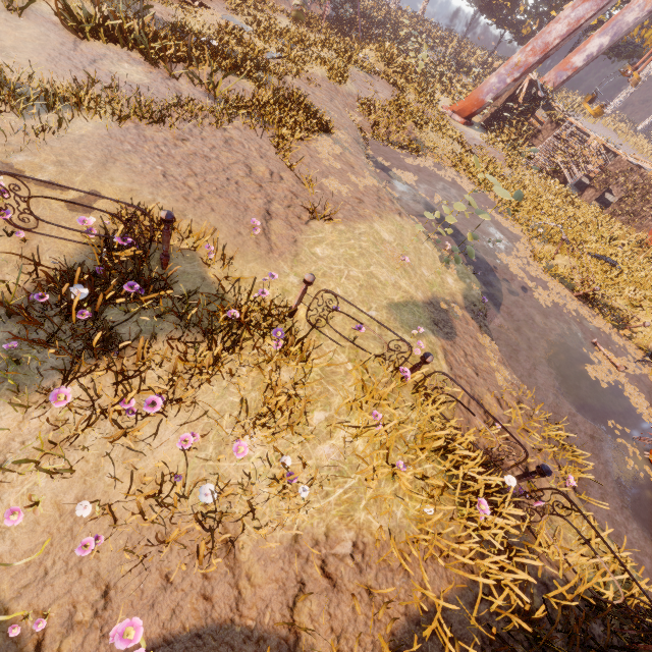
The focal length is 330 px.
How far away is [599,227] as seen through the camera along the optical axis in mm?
17469

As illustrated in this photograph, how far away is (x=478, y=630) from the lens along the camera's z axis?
3.04 metres

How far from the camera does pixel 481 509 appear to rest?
354 cm

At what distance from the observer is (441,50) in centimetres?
3922

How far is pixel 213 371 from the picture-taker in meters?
3.81

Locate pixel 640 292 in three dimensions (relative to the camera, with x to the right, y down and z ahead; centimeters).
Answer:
(1175, -124, 1219)

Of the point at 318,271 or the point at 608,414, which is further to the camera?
the point at 608,414

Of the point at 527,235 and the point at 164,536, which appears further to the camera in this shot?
the point at 527,235

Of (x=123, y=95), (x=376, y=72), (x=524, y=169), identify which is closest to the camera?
(x=123, y=95)

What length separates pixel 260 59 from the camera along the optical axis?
12.9 m

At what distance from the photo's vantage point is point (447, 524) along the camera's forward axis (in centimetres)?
345

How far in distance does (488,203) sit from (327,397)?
49.2 feet

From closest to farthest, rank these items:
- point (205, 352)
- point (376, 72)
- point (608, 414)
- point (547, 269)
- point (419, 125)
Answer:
point (205, 352) → point (608, 414) → point (547, 269) → point (419, 125) → point (376, 72)

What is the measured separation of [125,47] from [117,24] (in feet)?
2.00

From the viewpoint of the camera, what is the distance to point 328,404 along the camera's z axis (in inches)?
165

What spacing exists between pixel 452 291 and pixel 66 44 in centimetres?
1095

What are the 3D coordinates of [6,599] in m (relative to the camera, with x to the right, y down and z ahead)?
(-2.53, 2.17, 2.59)

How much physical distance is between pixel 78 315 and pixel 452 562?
472 cm

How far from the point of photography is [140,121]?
6816 mm

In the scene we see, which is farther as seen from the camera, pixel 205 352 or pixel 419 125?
pixel 419 125

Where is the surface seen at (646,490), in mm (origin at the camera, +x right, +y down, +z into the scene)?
(6837, 3511, 6957)

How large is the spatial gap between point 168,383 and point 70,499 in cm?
129

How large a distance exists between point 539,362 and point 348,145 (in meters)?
8.93
